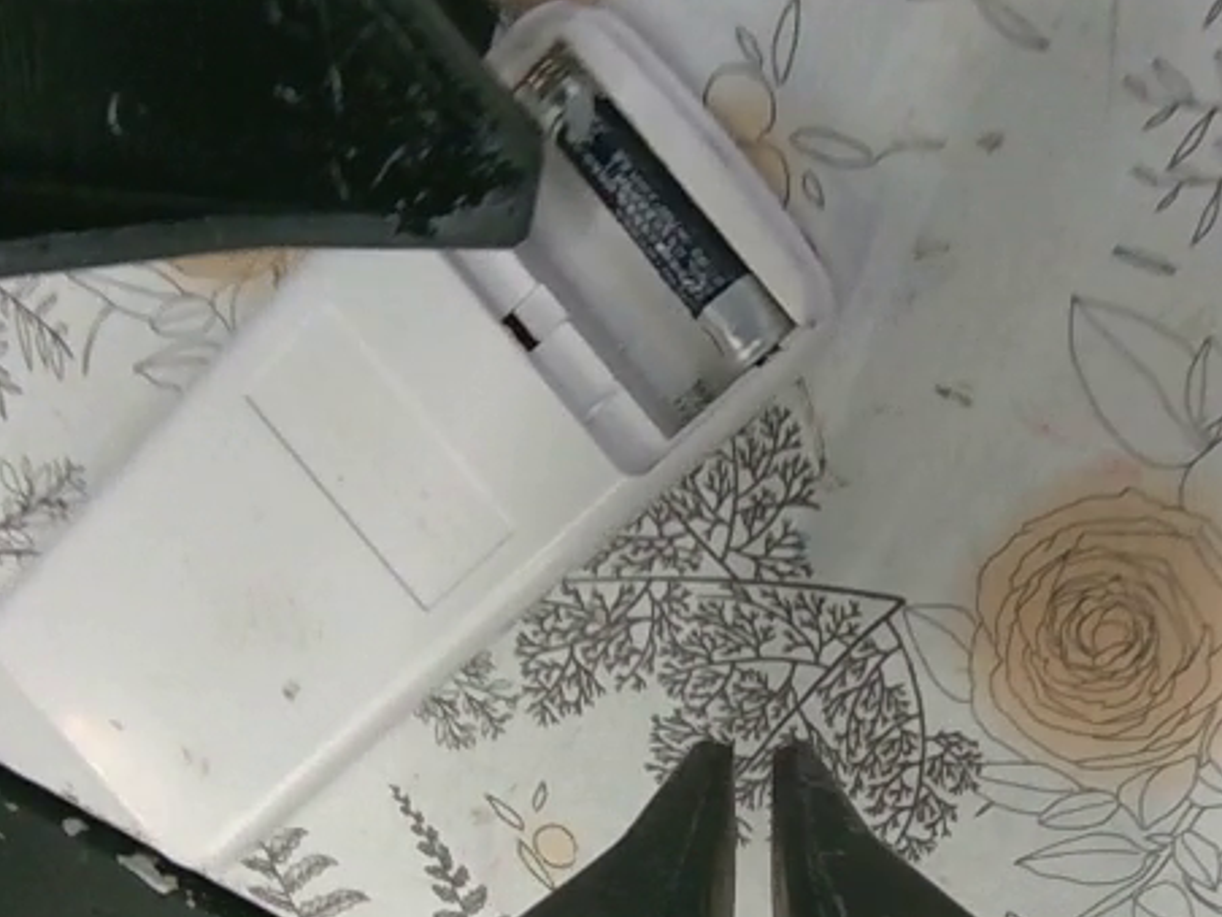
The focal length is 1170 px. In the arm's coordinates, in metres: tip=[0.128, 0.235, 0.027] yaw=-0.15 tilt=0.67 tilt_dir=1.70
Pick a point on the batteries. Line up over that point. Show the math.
Batteries: at (663, 212)
Where the gripper would land: (785, 714)
Offset right in the image: about -0.011 m
Offset up in the image: about 0.068 m
Image right, in the arm's axes = (cos(yaw), sin(yaw)) = (cos(-0.15), sin(-0.15)) = (0.989, -0.149)
Image up, in the arm's axes = (-sin(yaw), cos(yaw)) = (0.149, 0.989)
Move = offset right * image right + offset up * image up = -0.011 * (0.989, -0.149) + 0.068 * (0.149, 0.989) = (-0.001, 0.069) m
New position = tip + move = (0.128, 0.235) + (-0.001, 0.069) = (0.127, 0.304) m
Length of the move = sqrt((-0.001)^2 + 0.069^2) = 0.069 m
Lined up already (within 0.02 m)? 0.069 >= 0.02, so no
